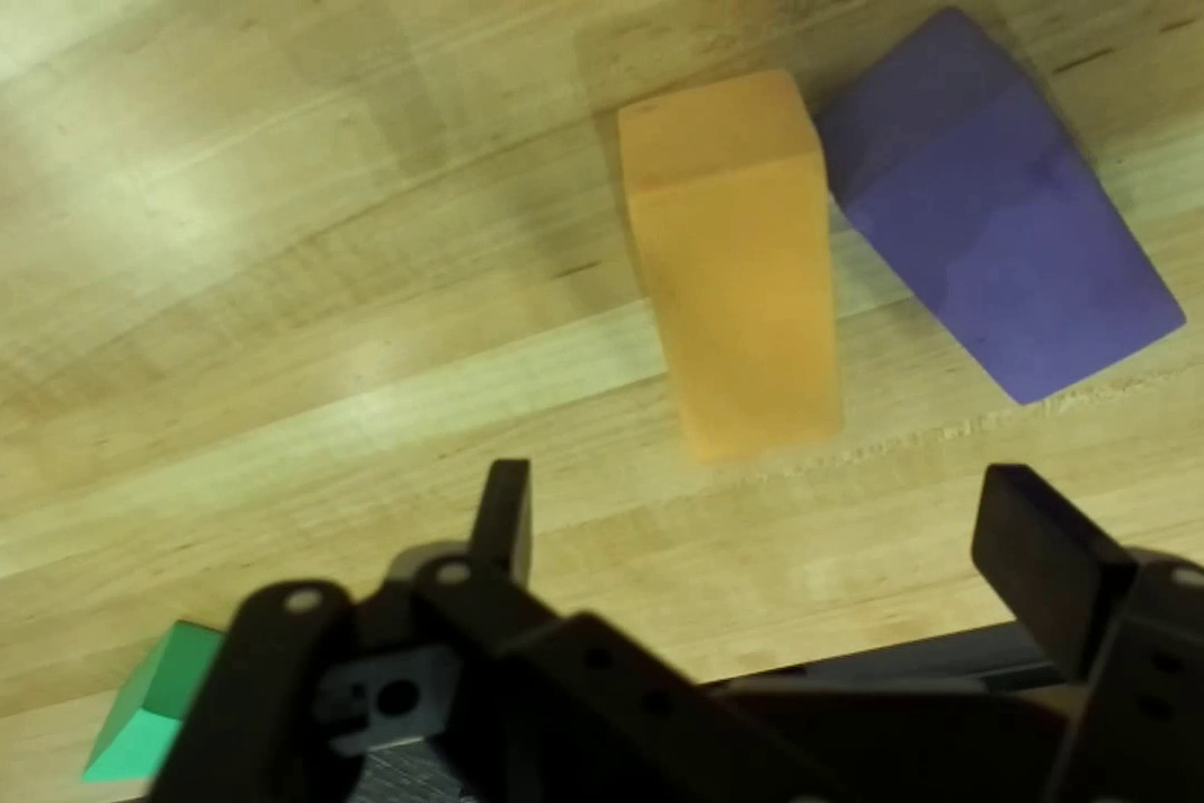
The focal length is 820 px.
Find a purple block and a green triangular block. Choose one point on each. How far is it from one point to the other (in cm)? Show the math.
Purple block: at (965, 187), depth: about 15.5 cm
Green triangular block: at (157, 689), depth: about 28.8 cm
Difference in the image plane: about 26.7 cm
Depth difference = 28.8 - 15.5 = 13.3 cm
Straight-line distance = sqrt(difference in the image plane^2 + depth difference^2) = sqrt(26.7^2 + 13.3^2) = 29.8 cm
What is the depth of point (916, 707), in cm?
9.2
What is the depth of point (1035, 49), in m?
0.17
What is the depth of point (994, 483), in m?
0.15
